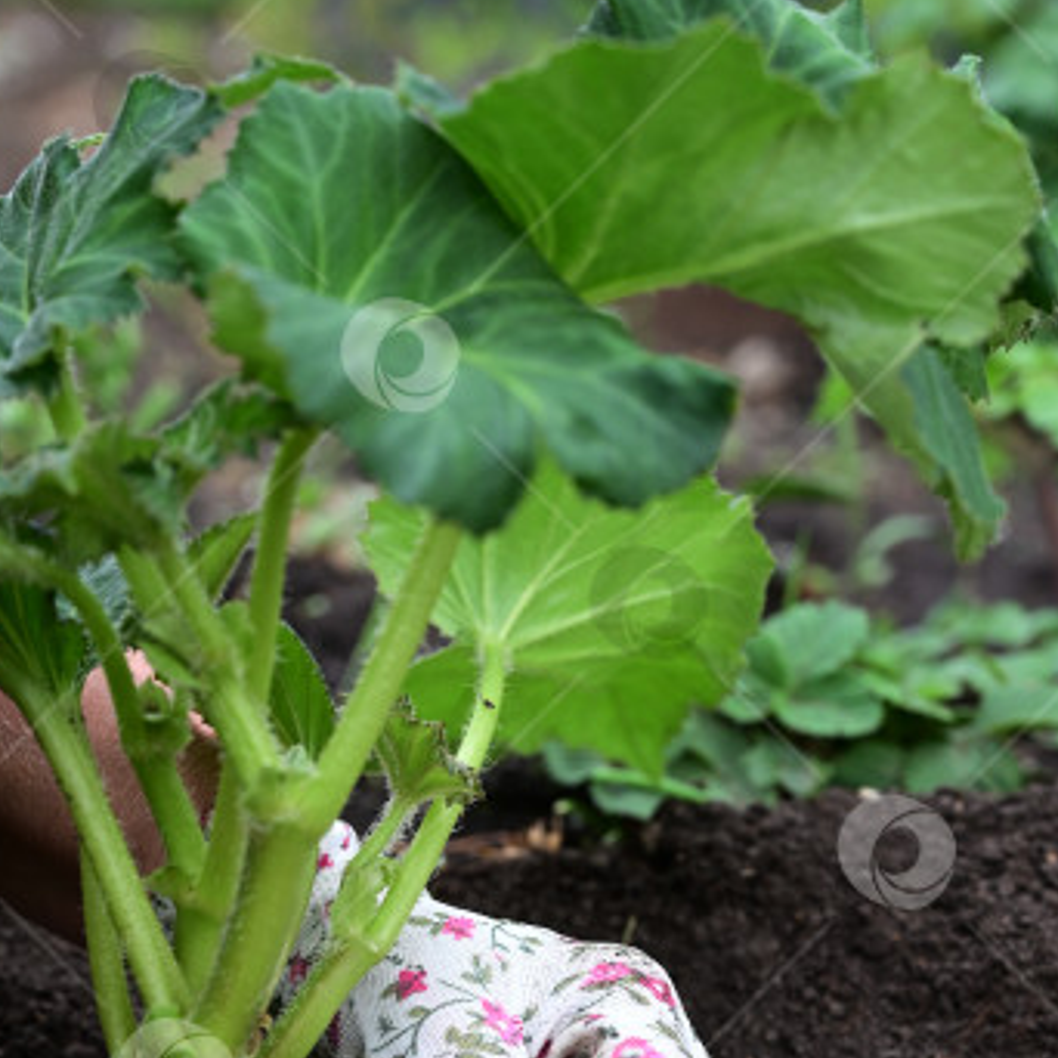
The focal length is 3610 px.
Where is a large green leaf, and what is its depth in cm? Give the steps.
Location: (756, 184)
Opposite edges: (428, 109), (1028, 227)
Apparent size = sqrt((1028 - 428)^2 + (227 - 109)^2) = 611 px
Physical size: about 12.8 cm
Depth = focal length * physical size / apparent size = 3610 * 12.8 / 611 = 75.6 cm
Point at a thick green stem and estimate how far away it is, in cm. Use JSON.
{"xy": [100, 836], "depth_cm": 82.6}
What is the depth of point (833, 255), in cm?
77.2
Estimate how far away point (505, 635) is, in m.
0.89
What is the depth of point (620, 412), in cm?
72.8
